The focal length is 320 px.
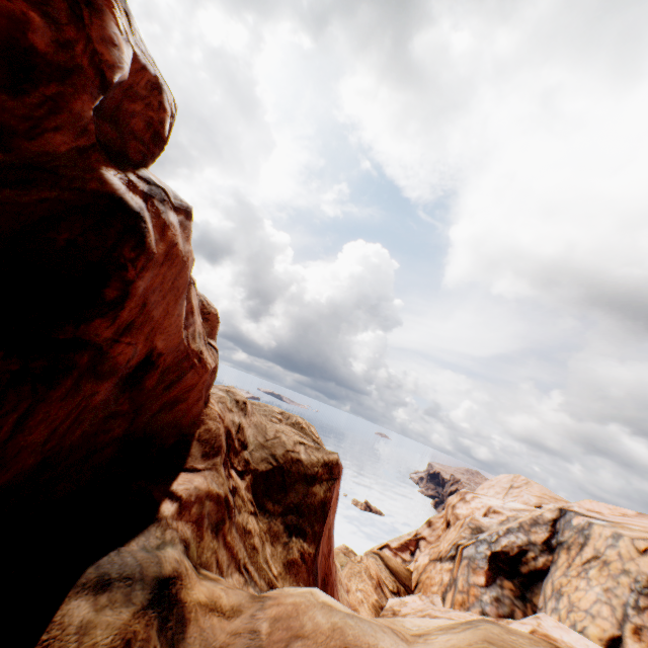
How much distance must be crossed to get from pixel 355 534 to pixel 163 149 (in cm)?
8976

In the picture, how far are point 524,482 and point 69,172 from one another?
78923 millimetres

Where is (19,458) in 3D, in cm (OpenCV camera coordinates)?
(-452, 199, 481)

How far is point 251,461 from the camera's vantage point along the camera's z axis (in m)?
12.3

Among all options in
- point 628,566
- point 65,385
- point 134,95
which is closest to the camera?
point 65,385

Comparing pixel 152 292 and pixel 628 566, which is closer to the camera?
pixel 152 292

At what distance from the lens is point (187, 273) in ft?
24.0

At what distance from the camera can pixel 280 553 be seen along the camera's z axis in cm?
1014

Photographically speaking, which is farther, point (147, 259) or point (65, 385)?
point (147, 259)

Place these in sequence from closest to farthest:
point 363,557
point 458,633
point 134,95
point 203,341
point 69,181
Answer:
point 69,181
point 458,633
point 134,95
point 203,341
point 363,557

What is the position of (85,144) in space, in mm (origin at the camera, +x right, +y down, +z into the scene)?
(-3309, -2494, 4496)

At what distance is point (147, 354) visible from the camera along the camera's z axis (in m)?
6.89

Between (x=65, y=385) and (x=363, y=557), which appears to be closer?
(x=65, y=385)

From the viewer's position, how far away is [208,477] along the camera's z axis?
26.9ft

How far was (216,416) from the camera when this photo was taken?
423 inches

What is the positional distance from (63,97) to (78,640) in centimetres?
668

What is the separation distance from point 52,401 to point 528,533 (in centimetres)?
2861

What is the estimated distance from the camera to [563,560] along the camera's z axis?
19375 millimetres

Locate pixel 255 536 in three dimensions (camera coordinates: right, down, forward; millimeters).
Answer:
(-2060, 6393, 9766)

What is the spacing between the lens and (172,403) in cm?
855

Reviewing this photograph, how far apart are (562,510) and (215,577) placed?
25.0m

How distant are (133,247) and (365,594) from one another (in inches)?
1117

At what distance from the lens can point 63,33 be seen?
12.4ft
